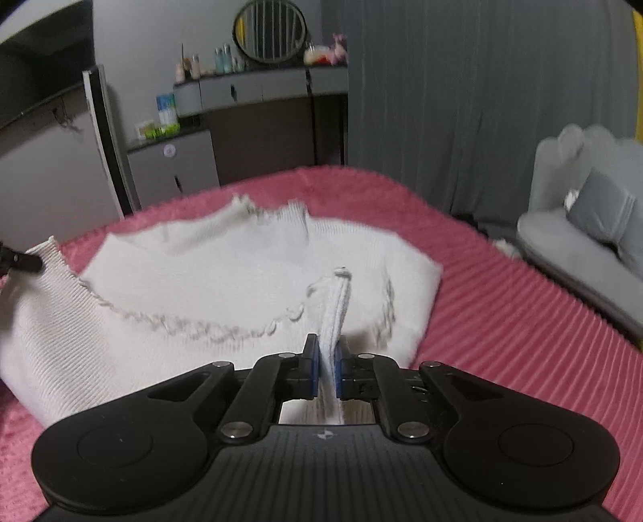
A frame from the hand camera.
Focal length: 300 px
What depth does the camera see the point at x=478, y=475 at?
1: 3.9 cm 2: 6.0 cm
1

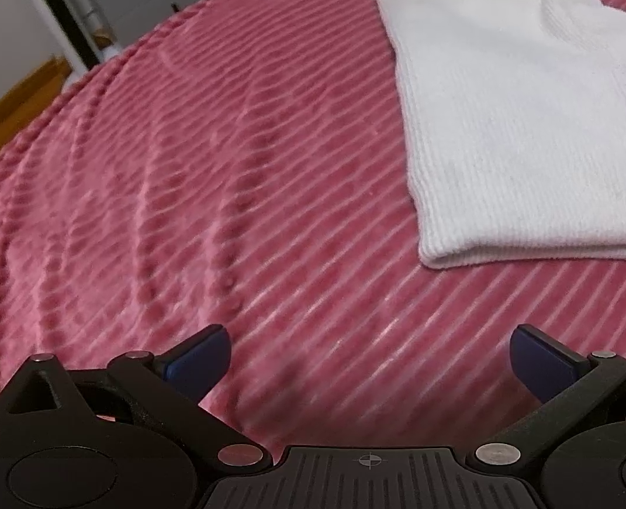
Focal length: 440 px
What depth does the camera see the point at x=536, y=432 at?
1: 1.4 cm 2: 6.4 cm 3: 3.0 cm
2

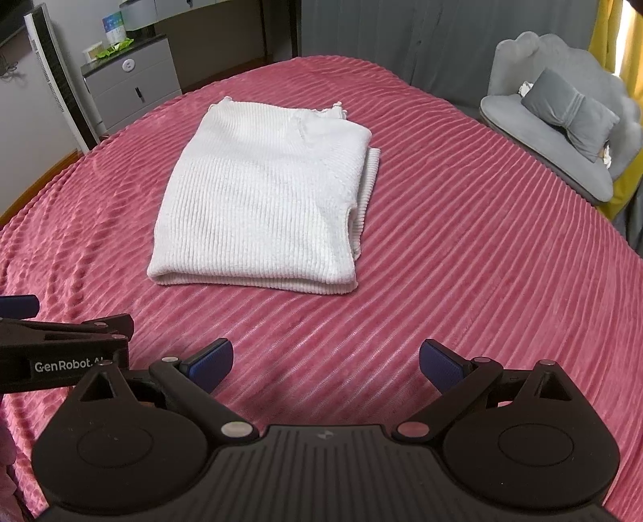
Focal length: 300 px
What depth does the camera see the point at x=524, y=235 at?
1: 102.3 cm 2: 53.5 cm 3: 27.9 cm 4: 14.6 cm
3

